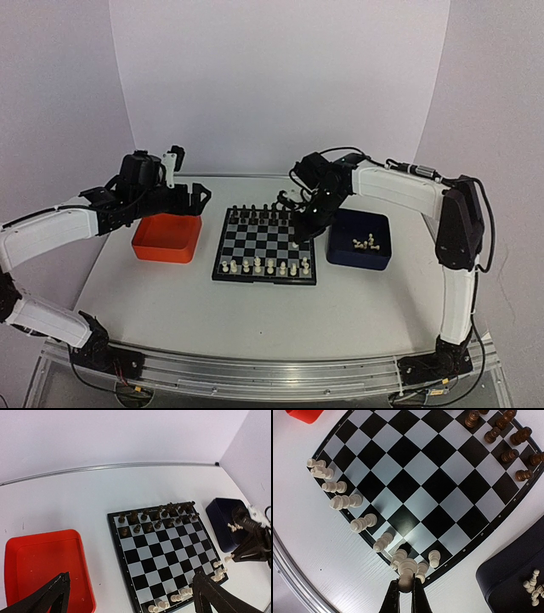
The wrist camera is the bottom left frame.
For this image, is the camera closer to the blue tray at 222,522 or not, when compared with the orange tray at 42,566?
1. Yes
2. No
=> 2. No
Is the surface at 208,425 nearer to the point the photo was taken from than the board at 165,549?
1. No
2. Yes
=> 1. No
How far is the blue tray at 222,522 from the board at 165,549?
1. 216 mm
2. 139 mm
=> 1. 216 mm
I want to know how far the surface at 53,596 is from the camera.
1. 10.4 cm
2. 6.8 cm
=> 2. 6.8 cm
